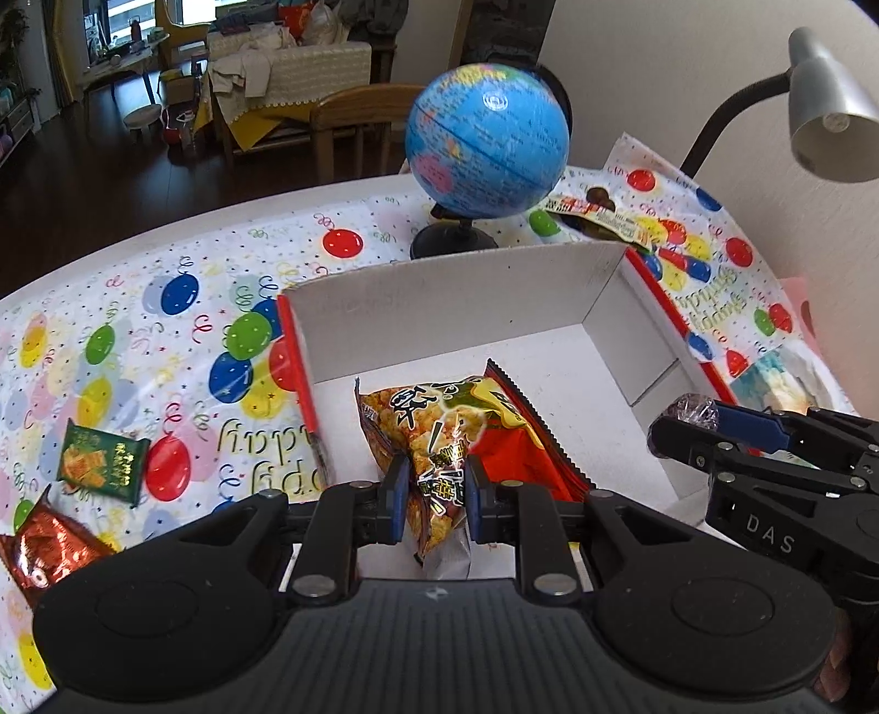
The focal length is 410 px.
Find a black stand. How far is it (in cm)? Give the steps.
Pixel: (440, 239)
Endpoints: (412, 242), (484, 232)
Size in the image = sqrt((484 - 412)^2 + (242 - 232)^2) = 73 px
Physical size: about 7.8 cm
Distance from the camera = focal length * physical size / size in the image = 410 * 7.8 / 73 = 43.8 cm
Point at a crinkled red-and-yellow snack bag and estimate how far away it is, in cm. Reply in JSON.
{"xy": [438, 422], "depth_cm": 15.6}
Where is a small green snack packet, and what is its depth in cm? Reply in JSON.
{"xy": [102, 462], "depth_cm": 22.9}
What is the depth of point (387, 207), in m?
0.456
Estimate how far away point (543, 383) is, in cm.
35.4
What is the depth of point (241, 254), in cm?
38.5
